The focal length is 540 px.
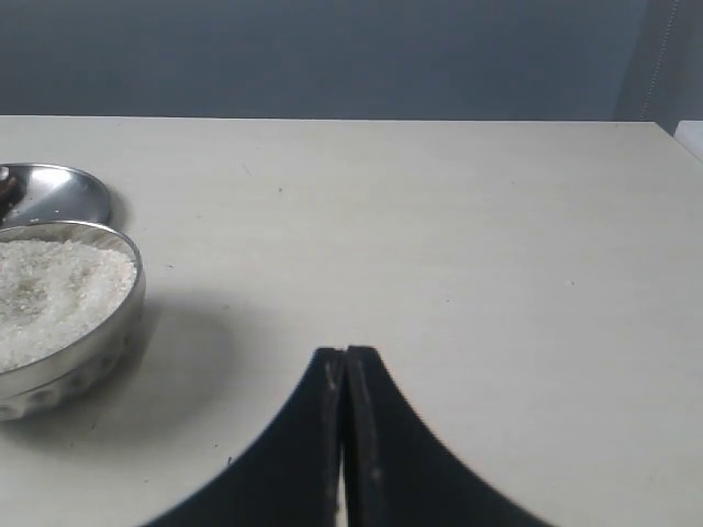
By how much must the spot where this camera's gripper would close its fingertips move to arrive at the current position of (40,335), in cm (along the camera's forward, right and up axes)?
(16.5, -16.1, -1.7)

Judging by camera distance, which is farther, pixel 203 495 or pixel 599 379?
pixel 599 379

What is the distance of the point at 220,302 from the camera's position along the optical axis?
395mm

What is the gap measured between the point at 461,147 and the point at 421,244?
0.641 feet

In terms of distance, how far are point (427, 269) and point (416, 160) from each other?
189mm

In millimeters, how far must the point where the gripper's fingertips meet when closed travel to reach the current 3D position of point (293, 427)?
39

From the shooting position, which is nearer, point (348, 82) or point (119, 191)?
point (119, 191)

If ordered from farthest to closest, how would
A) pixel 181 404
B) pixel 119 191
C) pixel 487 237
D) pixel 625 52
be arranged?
pixel 625 52, pixel 119 191, pixel 487 237, pixel 181 404

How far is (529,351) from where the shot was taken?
1.171 feet

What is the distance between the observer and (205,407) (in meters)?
0.320

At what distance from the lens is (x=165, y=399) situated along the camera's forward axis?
0.325 m

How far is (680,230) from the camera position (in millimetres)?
473

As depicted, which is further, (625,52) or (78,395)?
(625,52)

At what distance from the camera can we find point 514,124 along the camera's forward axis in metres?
0.655

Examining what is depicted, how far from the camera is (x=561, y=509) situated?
0.888 ft

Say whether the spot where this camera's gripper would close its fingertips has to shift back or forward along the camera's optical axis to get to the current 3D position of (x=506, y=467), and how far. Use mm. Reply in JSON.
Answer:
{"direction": "forward", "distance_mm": 169}

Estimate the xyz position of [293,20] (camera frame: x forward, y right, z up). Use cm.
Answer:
(79.1, -8.1, 32.0)

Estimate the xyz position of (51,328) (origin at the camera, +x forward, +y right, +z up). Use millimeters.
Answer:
(292, -159, -47)

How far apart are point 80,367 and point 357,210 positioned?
27.7 cm

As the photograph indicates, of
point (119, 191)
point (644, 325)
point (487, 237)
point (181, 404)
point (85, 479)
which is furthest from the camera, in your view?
point (119, 191)

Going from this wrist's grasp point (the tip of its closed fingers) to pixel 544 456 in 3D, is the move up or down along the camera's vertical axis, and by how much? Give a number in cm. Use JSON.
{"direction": "down", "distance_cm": 8.5}

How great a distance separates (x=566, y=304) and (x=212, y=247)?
28.0 cm

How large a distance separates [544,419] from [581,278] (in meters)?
0.145

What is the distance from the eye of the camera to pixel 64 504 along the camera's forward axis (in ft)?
0.894

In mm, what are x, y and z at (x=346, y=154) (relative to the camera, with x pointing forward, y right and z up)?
(593, -3, 95)

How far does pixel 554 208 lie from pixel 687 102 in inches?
17.21

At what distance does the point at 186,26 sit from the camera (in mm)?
800
